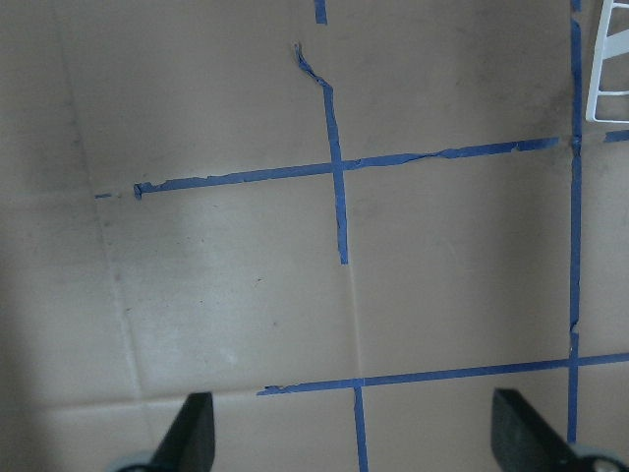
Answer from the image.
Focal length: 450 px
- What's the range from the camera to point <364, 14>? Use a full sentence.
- The range from the camera to point <364, 14> is 0.424 metres.
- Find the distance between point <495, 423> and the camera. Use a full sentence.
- In this image, the depth of point <495, 423> is roughly 0.143 metres.
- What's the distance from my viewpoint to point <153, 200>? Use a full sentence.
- The depth of point <153, 200> is 0.464 metres.
